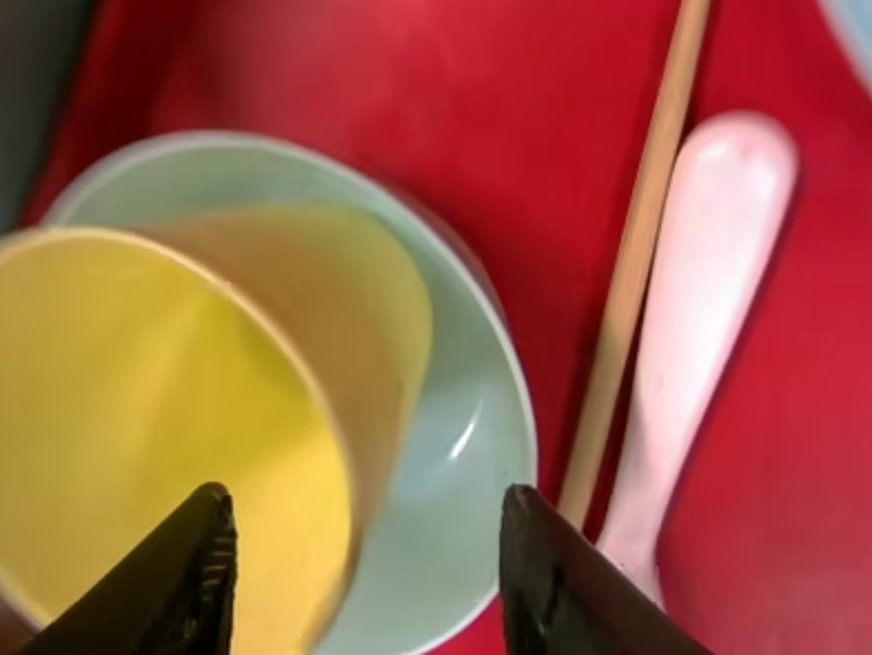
Query: What lateral correction lines the TCP up with the light blue saucer at x=467, y=409? Roughly is fine.
Result: 24mm to the right, more or less.
Query: Forward distance along the gripper's axis, fingertips to the yellow cup at x=143, y=409? Roughly is fine.
Result: Close to 53mm.
Query: From the fingertips, how far forward (along the gripper axis) is the light blue saucer at x=467, y=409? Roughly is fine.
Result: 72mm more.
Query: Along the approach axis only, how far from the fingertips to the white fork at x=695, y=278? Roughly is fine.
Result: Looks like 63mm.
